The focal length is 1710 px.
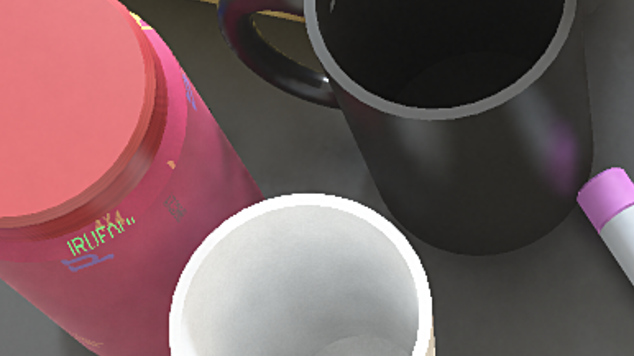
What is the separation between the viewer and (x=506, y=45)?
1.763 ft

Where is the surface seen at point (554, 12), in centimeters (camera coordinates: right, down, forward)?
(6.8, -4.8, 48.6)

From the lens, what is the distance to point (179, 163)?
0.432 meters

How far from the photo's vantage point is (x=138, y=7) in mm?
579

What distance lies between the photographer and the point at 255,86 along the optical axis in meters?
0.561

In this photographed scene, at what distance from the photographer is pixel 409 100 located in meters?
0.544

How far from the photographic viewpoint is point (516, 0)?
1.649 ft

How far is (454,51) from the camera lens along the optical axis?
0.544 metres

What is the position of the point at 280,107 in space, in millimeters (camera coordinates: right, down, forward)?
(-12, -23, 557)

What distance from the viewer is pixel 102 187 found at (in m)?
0.411
